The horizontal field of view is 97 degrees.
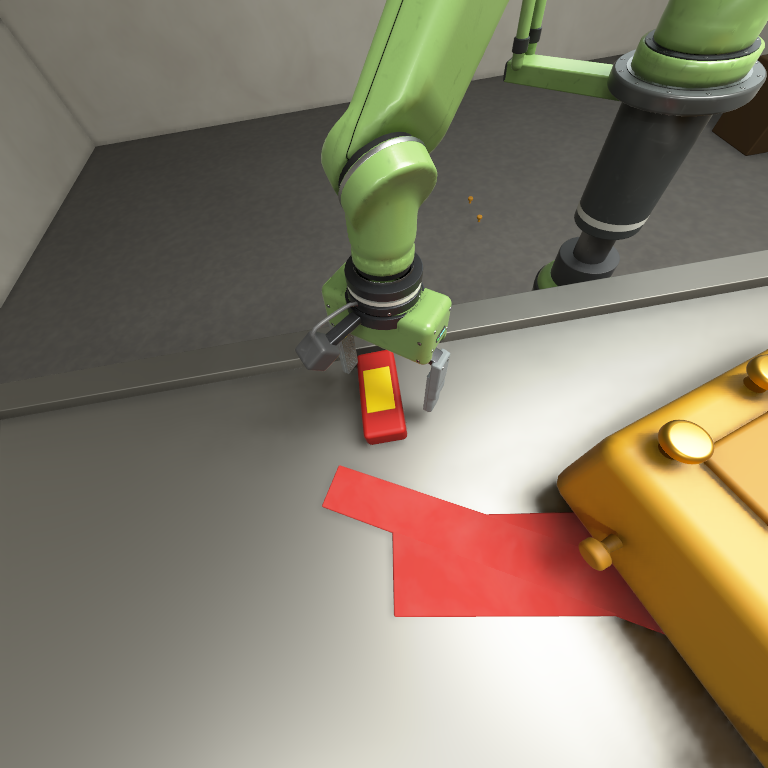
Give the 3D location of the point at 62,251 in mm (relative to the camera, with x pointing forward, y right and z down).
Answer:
(1971, -1873, -772)

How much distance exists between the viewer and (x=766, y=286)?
48.1 centimetres

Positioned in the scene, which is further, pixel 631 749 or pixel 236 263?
pixel 236 263

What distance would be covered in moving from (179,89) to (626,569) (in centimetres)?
355.1

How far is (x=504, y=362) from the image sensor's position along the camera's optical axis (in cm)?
45.6

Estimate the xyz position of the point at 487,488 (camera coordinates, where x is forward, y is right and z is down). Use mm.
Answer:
(376, 115, 116)

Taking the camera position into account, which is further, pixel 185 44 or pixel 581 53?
pixel 581 53

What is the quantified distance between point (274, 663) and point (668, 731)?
33.3 cm

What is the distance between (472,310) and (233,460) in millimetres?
376

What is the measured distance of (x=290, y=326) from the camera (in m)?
1.522

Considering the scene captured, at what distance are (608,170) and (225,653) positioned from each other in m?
0.788

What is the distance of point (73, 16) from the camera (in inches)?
81.79

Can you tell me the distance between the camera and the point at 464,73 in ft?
0.620

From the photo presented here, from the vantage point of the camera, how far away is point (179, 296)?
1.688 metres

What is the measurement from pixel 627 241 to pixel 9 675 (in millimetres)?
2203

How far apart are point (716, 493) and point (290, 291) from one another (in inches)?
64.70

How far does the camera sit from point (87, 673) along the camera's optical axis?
0.323 meters

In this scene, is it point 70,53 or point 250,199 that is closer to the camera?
point 250,199

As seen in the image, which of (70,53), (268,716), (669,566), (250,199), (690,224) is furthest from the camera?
(70,53)

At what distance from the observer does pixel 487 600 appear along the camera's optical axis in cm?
32.0

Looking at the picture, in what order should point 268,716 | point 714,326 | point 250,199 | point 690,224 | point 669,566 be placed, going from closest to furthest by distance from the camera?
point 669,566
point 268,716
point 714,326
point 690,224
point 250,199

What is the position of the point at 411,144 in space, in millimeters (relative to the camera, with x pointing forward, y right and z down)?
(187, 15, -132)

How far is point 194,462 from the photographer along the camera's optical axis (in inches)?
16.65
